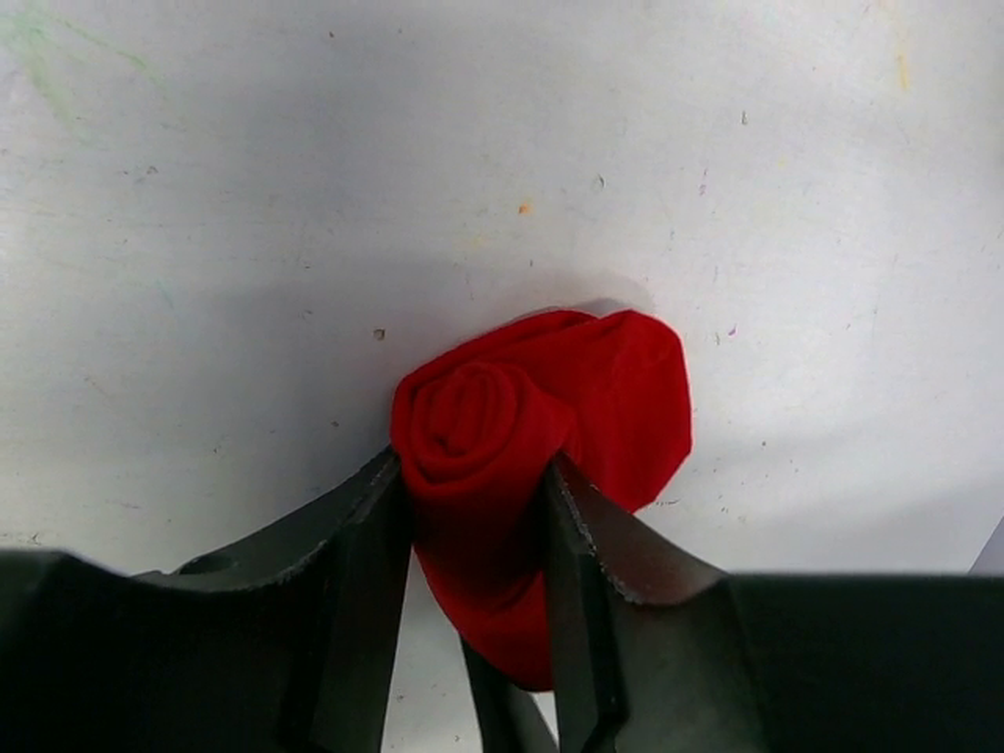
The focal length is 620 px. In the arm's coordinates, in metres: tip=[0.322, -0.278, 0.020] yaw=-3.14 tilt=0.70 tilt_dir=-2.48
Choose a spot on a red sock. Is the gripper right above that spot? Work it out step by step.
Red sock: pixel (576, 383)
Where the gripper would land: (475, 453)
Error right in the picture ≈ 0.026 m
Error up in the picture ≈ 0.014 m
Picture right, in the arm's axes = (cos(yaw), sin(yaw)) = (cos(-3.14), sin(-3.14)) = (-1.000, -0.002)
Picture up, in the arm's axes = (-sin(yaw), cos(yaw)) = (0.002, -1.000)
Move = error right * picture right + error up * picture up = 0.026 * (-1.000, -0.002) + 0.014 * (0.002, -1.000) = (-0.026, -0.014) m
Target = tip + move = (0.322, -0.278) + (-0.026, -0.014) = (0.296, -0.292) m
Length of the move = sqrt((-0.026)^2 + (-0.014)^2) = 0.030 m
Lined up (within 0.02 m)? 0.030 >= 0.02, so no
